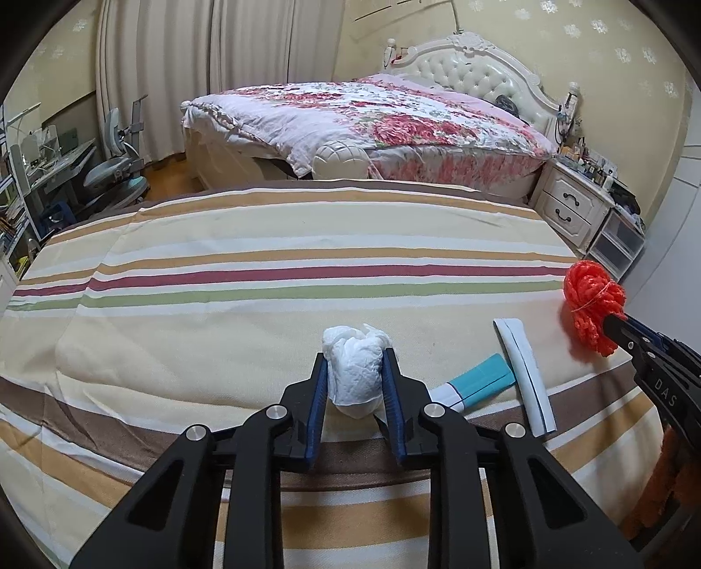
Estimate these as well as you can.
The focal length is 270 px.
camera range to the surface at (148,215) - 24 centimeters
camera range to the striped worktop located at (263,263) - 20 centimeters
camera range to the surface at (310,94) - 89 centimeters
